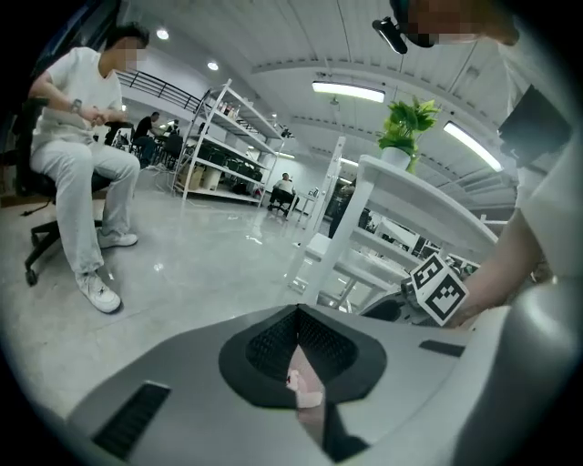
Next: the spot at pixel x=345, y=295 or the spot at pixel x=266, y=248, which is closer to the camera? the spot at pixel x=345, y=295
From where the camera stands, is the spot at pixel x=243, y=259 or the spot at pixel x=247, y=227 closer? the spot at pixel x=243, y=259
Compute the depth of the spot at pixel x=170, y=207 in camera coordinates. 1.3m
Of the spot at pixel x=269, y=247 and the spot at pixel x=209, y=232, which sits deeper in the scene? the spot at pixel x=269, y=247
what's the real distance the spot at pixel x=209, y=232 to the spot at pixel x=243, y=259 0.5m
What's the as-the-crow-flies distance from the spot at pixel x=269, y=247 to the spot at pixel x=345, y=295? 0.9m
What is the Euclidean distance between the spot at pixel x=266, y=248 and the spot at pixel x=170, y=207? 1.3m
